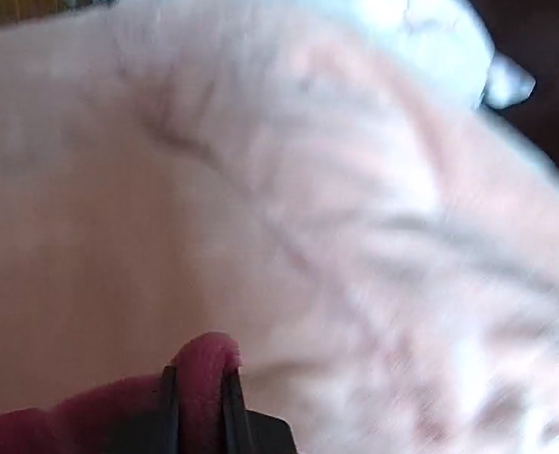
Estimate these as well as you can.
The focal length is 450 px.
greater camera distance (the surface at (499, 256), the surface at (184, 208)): surface at (184, 208)
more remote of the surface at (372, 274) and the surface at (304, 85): surface at (304, 85)
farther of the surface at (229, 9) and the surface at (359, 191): surface at (229, 9)
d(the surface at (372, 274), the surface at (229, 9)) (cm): 30.8
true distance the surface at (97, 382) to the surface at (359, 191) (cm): 19.0
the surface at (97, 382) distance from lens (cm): 19.4
